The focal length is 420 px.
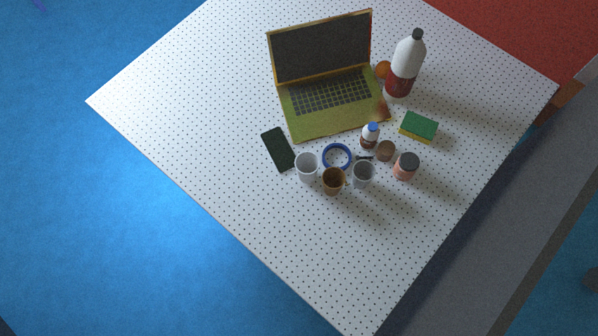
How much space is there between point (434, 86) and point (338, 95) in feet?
1.095

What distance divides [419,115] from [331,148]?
0.301 m

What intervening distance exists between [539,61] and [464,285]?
90.3 cm

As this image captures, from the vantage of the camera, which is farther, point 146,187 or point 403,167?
point 146,187

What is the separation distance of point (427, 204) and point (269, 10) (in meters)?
0.902

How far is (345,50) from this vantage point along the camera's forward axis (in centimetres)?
139.5

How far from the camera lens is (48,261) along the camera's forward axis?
214.2 cm

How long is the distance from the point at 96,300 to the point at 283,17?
1602 mm

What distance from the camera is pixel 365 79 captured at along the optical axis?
144.1cm

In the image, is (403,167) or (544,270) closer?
(544,270)

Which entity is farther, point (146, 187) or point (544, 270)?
point (146, 187)

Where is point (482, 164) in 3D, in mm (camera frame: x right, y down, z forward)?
(581, -10, 1333)

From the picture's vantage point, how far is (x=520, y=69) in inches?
57.59

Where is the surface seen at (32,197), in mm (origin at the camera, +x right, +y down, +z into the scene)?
(-1416, 159, 2266)

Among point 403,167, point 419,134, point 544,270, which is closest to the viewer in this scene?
point 544,270

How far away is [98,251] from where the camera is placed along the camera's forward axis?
7.078 ft

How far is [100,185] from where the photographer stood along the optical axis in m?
2.289

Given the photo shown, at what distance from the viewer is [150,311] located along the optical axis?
80.60 inches

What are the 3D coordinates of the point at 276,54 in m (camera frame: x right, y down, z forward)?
(-0.070, -0.360, 1.339)

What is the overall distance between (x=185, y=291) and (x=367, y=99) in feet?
4.350

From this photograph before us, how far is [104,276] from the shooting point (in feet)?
6.925

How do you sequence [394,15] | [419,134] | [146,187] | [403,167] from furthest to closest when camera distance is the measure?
1. [146,187]
2. [394,15]
3. [419,134]
4. [403,167]

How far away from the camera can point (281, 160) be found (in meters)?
1.336
